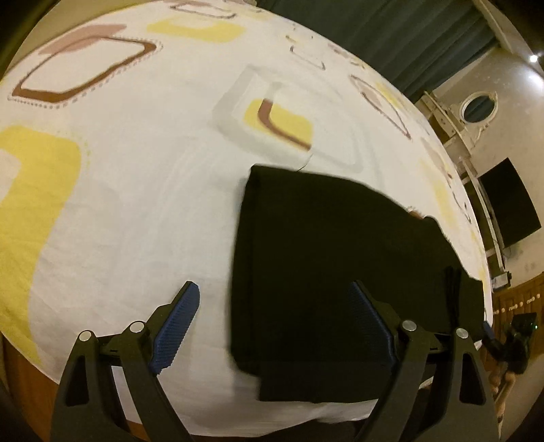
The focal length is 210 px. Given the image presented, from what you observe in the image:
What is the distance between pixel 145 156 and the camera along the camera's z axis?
5.19 inches

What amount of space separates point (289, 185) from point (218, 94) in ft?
0.50

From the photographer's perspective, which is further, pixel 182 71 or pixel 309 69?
pixel 309 69

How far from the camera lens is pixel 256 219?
14.0 cm

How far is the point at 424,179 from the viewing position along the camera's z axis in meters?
0.40

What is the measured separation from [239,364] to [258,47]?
20.49 inches

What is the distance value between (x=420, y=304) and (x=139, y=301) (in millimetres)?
270

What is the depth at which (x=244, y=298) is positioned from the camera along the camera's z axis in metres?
0.12

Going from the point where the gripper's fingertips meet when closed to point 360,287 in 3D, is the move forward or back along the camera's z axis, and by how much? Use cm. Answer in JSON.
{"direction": "back", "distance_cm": 2.5}

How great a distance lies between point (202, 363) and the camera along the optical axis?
0.10m

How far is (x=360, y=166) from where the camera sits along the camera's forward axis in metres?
0.26

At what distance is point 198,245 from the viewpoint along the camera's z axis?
0.13 m

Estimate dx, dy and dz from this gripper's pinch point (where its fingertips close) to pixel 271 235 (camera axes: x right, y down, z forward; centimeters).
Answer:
(-0.2, -2.9, 0.9)

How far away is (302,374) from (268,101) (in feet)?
0.93

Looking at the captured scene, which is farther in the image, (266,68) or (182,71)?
(266,68)

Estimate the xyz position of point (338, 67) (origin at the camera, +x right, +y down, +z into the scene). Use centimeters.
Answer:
(21.1, -52.1, 51.3)

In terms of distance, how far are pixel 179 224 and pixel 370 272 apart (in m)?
0.15

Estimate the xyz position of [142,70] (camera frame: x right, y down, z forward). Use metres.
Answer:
(-0.166, -0.197, 0.166)

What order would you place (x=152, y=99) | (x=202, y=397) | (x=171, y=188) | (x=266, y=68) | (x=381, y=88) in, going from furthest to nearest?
(x=381, y=88) > (x=266, y=68) > (x=152, y=99) > (x=171, y=188) > (x=202, y=397)

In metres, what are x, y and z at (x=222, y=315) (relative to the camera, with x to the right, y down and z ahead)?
(-0.031, 0.054, 0.115)

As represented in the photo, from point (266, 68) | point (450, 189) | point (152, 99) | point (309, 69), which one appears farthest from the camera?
point (450, 189)

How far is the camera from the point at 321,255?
0.15 metres

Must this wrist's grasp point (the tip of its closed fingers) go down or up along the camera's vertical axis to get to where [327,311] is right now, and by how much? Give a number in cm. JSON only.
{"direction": "down", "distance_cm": 2.5}

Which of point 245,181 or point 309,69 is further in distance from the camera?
point 309,69

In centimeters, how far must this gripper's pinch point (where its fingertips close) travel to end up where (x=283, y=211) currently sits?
4.8

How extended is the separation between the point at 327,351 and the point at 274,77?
36.3 cm

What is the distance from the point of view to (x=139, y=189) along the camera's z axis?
4.78 inches
